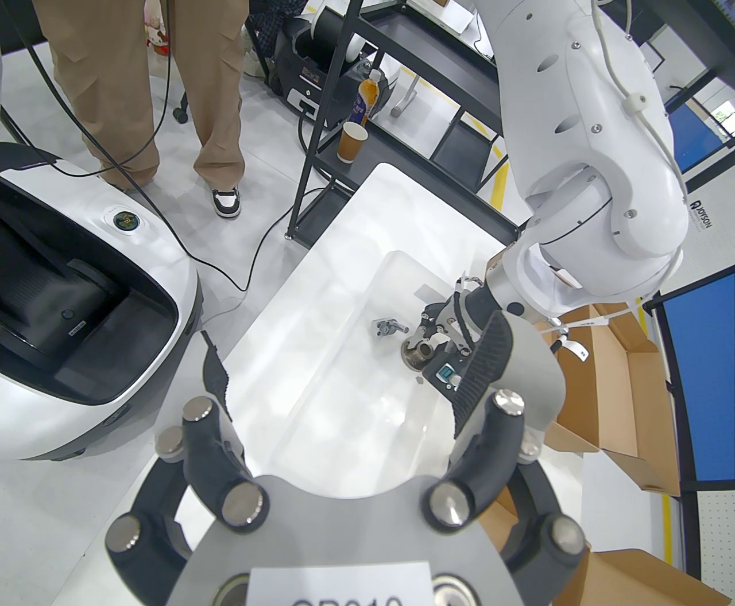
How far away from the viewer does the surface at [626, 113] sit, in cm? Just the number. 16
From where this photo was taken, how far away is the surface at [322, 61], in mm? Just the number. 1191
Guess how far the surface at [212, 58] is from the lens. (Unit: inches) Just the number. 27
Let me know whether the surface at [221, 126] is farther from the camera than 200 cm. No.
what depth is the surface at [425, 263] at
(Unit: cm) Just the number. 49
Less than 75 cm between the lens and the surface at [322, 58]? No.
